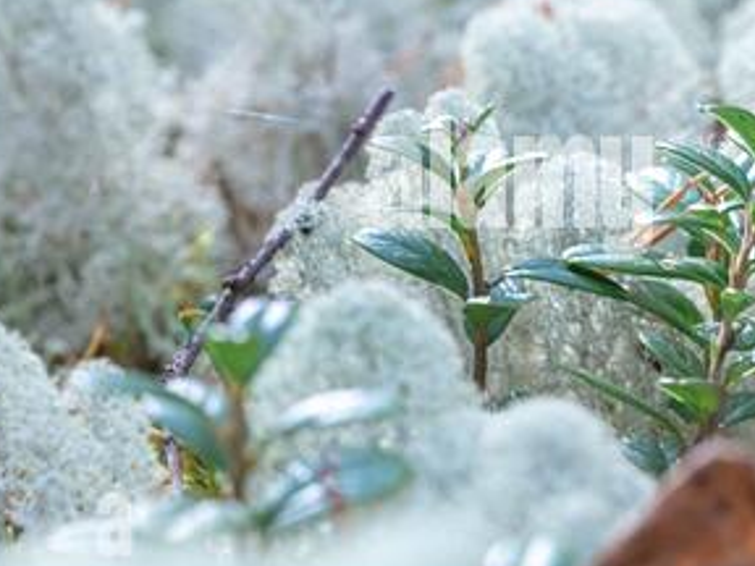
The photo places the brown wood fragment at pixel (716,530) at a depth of 11.4 in.
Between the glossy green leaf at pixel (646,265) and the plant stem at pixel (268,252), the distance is 2.1 in.
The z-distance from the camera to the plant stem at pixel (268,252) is 14.4 in.
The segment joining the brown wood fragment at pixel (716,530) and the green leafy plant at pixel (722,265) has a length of 2.8 in.
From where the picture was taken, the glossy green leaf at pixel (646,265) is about 13.8 in away.
